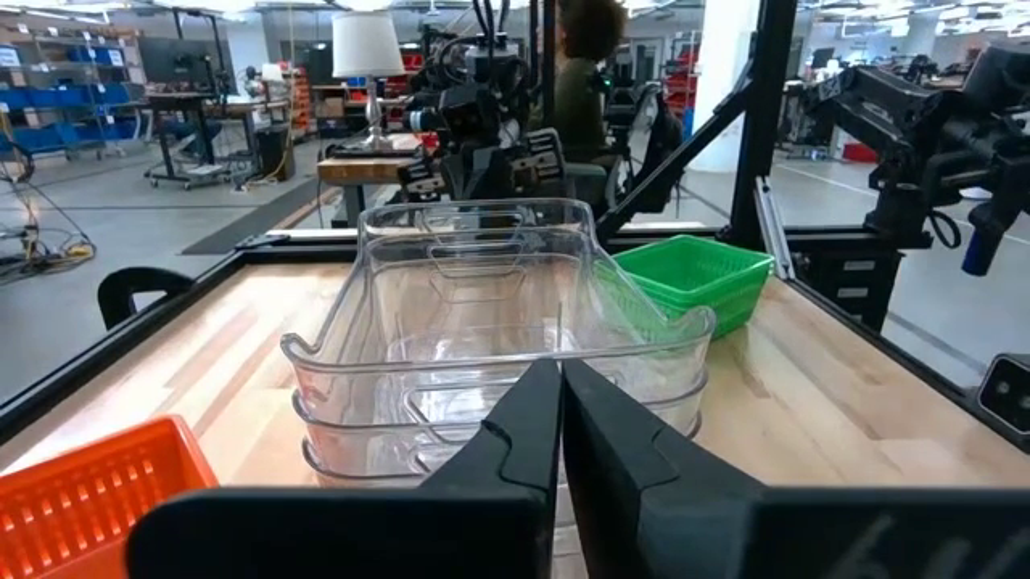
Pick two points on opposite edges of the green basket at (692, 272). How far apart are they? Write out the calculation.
Real size ~ 13.6 cm
Opposite edges: (631, 250), (755, 301)
Size in pixels = sqrt((755 - 631)**2 + (301 - 250)**2) = 134 px
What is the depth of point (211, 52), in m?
4.749
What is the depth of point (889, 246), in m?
0.776
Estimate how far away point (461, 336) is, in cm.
38.1
